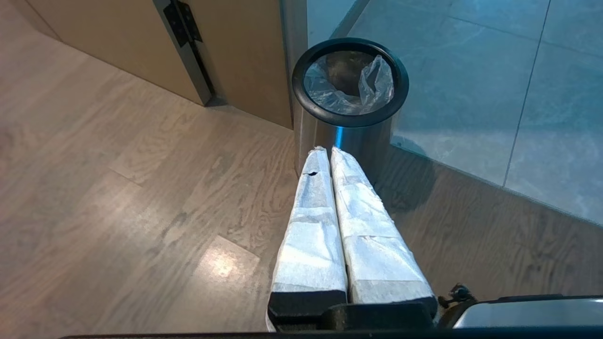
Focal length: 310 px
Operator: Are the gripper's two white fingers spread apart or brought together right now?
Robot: Closed, or nearly so
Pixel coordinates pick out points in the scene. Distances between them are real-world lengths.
Operator: need distance the spot at pixel (220,142) to the spot at pixel (164,297)
Robot: 16.7 in
Operator: Depth estimate for the spot at pixel (484,127), please.
Robot: 34.3 in
Operator: Report the point-to-point distance between the steel bin @ (348,122) and the spot at pixel (547,252).
Robot: 23.6 in
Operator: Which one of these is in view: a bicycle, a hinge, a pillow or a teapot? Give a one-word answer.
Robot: Hinge
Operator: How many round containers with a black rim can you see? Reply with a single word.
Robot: One
Operator: At what distance from the camera does the steel bin @ (348,122) appear?
Robot: 19.9 in
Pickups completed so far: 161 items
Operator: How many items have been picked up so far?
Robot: So far, 161 items have been picked up.
